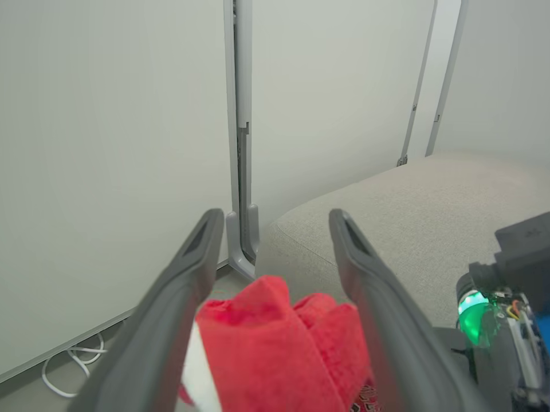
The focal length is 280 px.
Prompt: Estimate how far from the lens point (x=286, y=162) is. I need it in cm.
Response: 91.8 cm.

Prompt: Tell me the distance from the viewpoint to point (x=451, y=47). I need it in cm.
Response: 114.1 cm.

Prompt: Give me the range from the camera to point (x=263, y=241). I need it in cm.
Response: 61.9 cm.

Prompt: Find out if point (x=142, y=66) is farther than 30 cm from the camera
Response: Yes.

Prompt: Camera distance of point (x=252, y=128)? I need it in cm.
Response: 77.7 cm.

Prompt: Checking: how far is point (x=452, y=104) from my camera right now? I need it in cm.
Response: 121.5 cm.

